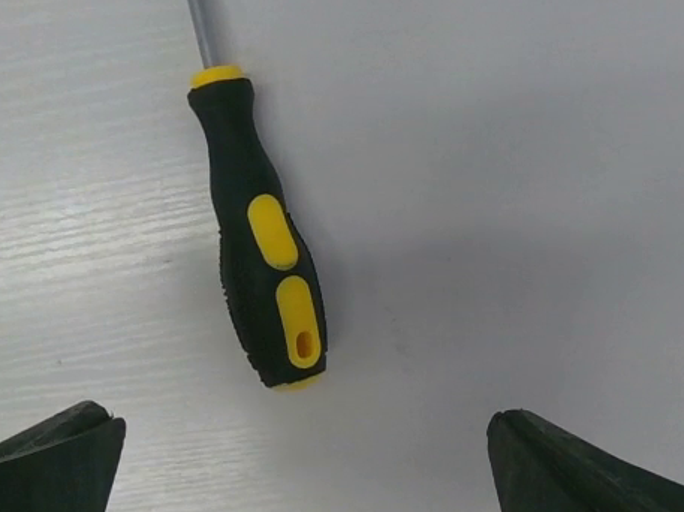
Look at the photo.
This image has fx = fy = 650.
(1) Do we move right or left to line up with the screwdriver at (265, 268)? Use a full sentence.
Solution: Aligning the TCP with the screwdriver at (265, 268) requires a shift to the left.
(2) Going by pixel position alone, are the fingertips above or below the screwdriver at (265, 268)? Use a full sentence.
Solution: The fingertips appear below the screwdriver at (265, 268) in the 2D image.
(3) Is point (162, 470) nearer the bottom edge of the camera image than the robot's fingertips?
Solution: Yes.
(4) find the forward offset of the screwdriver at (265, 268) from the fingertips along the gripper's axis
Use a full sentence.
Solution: Along where the gripper points, the separation between its tips and the screwdriver at (265, 268) is 5.6 centimeters.
